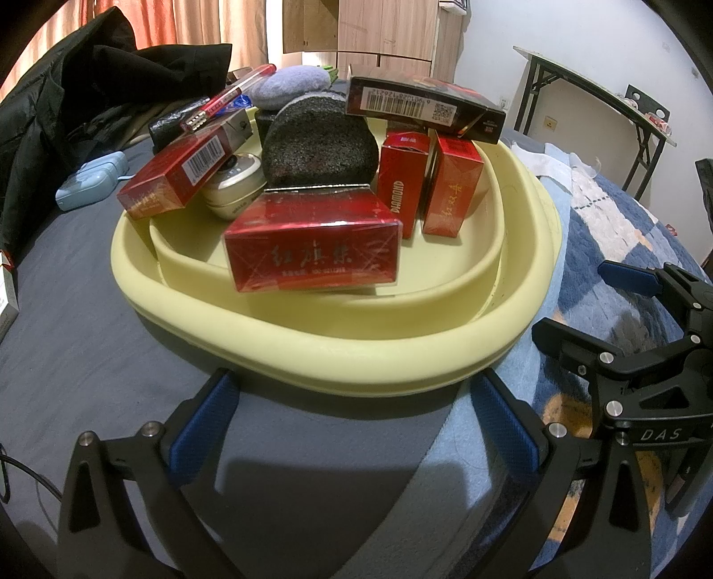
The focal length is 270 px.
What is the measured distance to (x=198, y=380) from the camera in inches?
4.17

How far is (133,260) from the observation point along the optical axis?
10.2cm

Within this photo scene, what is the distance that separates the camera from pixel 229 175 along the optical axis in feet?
0.463

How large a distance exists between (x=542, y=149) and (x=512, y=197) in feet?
0.784

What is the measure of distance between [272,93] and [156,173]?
0.098 meters

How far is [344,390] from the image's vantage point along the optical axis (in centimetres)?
8.0

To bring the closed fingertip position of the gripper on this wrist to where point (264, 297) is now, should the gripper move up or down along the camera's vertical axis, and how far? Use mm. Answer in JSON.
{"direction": "up", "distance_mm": 34}

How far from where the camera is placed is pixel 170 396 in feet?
0.329

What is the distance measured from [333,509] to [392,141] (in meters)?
0.157

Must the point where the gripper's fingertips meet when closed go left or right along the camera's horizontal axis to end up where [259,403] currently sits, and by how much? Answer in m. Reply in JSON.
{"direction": "left", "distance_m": 0.038}

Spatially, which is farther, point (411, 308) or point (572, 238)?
point (572, 238)

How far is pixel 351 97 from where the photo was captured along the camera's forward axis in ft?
0.357

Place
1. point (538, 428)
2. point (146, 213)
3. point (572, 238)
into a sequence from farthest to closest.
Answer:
point (572, 238) > point (146, 213) > point (538, 428)

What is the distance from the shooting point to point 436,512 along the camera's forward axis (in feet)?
0.250

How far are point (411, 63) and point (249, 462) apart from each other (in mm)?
1883

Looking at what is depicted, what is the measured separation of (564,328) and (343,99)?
16.0cm

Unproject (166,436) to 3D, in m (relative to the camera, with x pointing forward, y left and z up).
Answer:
(0.061, 0.056, -0.043)

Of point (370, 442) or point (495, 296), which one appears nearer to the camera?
point (370, 442)

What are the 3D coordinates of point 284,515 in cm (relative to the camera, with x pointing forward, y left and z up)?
(7.6, 2.5, -8.2)

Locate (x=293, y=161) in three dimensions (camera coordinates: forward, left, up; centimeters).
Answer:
(13.4, 3.1, 7.2)

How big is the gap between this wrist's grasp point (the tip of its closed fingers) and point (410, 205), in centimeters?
8.7

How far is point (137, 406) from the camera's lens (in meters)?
0.094

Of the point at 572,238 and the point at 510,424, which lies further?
the point at 572,238

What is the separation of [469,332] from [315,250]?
2.20 inches

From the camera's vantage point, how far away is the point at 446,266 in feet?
0.472

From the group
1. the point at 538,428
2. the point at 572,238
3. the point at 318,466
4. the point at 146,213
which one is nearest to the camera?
the point at 538,428

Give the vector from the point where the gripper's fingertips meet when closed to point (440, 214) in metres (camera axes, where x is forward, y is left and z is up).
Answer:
(0.014, -0.050, 0.079)
